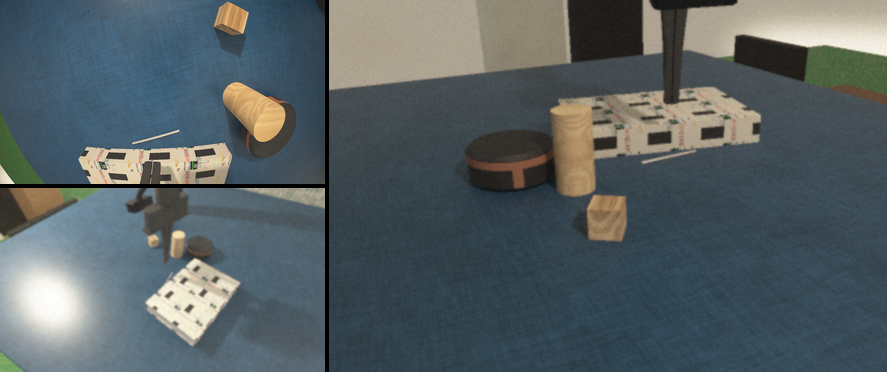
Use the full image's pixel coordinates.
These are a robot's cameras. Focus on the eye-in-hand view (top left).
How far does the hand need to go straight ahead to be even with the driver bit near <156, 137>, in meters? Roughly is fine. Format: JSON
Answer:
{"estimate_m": 0.06}
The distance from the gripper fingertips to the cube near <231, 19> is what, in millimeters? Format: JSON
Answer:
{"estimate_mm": 154}
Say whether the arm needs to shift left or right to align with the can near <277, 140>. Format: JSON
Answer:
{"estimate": "right"}
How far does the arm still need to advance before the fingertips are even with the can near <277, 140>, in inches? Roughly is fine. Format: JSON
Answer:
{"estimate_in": 1}
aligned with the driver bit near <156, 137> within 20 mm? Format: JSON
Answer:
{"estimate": true}
